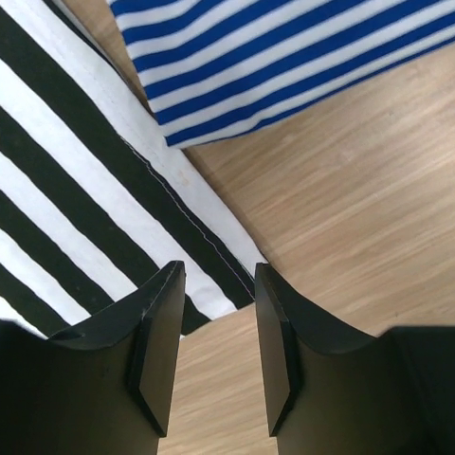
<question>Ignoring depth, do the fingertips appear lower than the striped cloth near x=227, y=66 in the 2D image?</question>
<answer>Yes</answer>
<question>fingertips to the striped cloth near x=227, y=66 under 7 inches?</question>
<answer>Yes</answer>
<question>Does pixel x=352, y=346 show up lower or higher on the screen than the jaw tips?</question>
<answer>Lower</answer>
